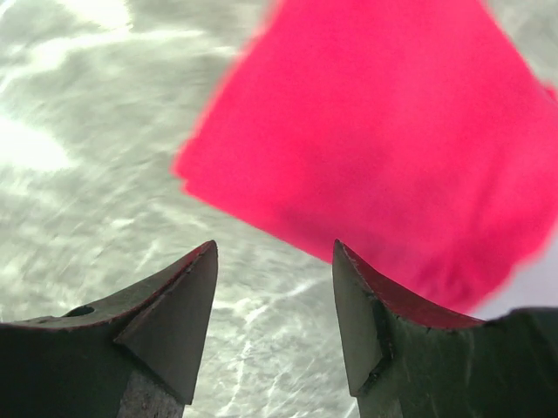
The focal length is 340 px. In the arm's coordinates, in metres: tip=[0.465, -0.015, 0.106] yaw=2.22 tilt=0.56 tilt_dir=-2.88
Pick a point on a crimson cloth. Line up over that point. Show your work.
Crimson cloth: at (388, 126)
Spot straight below the gripper: (252, 198)
Offset right in the picture ≈ 0.083 m
Offset up in the picture ≈ 0.043 m
Picture right, in the arm's axes = (cos(yaw), sin(yaw)) = (cos(2.22), sin(2.22)) = (-0.605, 0.797)
Picture up, in the arm's axes = (-sin(yaw), cos(yaw)) = (-0.797, -0.605)
Move = offset right × picture right + offset up × picture up = 0.083 × (-0.605, 0.797) + 0.043 × (-0.797, -0.605) = (-0.084, 0.040) m
Goal = tip + move = (0.465, -0.015) + (-0.084, 0.040) = (0.381, 0.025) m
Length of the move = √((-0.084)² + 0.040²) = 0.093 m
Lined up before the move (within 0.02 m)? 0.093 ≥ 0.02, so no
